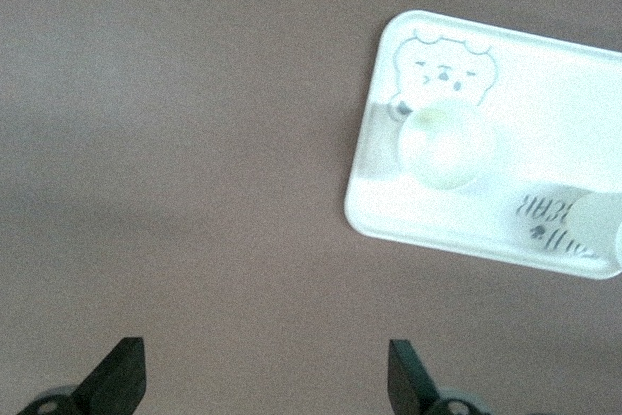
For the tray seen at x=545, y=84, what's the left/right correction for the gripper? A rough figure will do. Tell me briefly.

From here, 26 centimetres right.

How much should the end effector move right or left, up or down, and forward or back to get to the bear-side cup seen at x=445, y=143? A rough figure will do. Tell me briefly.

16 centimetres right, 10 centimetres up and 25 centimetres forward, relative to the hand.

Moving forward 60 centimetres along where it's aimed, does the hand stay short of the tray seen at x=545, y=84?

no

